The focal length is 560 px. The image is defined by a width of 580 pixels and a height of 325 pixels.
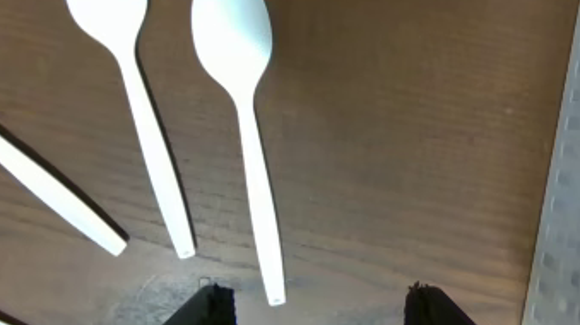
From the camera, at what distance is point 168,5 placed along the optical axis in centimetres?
26.7

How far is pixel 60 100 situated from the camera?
269mm

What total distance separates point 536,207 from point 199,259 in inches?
6.79

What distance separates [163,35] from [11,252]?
127 mm

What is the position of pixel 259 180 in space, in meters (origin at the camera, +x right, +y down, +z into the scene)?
(-0.015, 0.008, 0.276)

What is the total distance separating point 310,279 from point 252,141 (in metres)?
0.075

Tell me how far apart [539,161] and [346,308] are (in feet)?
0.406

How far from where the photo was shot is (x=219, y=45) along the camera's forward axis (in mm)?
268

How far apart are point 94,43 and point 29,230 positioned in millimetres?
95

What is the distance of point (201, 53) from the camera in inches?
10.56

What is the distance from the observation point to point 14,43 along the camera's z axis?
0.266m

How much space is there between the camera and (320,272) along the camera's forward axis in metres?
0.282

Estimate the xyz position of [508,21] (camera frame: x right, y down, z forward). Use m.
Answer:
(0.111, -0.072, 0.273)

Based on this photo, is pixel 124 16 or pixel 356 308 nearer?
pixel 124 16

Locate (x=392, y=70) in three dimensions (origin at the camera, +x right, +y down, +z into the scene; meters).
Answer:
(0.051, -0.046, 0.274)

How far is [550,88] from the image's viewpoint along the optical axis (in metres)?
0.277

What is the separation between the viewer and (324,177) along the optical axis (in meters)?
0.277

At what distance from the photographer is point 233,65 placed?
10.58 inches

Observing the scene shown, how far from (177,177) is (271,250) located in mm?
59
